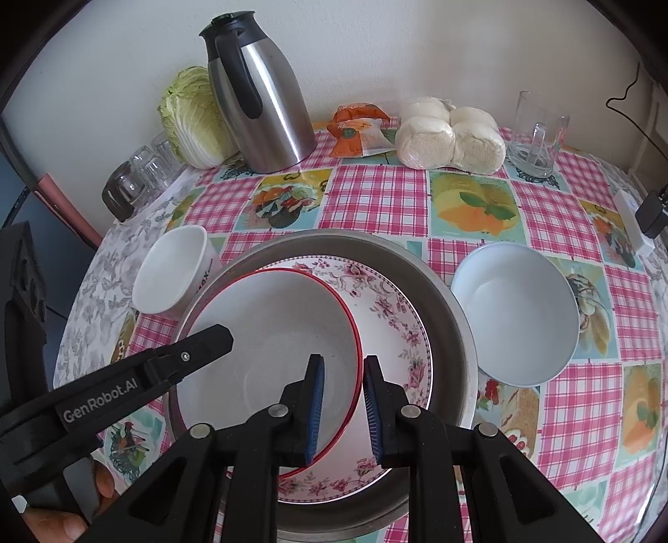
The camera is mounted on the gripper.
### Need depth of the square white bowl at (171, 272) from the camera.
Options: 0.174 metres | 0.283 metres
0.283 metres

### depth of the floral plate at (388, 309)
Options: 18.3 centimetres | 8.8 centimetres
18.3 centimetres

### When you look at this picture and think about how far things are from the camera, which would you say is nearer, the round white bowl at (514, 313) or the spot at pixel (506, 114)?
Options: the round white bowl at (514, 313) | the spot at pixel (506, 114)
the round white bowl at (514, 313)

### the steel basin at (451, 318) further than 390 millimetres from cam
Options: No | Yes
No

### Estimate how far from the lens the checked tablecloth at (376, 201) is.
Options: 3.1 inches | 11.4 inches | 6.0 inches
11.4 inches

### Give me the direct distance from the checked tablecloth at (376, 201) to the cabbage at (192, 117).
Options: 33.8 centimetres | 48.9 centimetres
33.8 centimetres

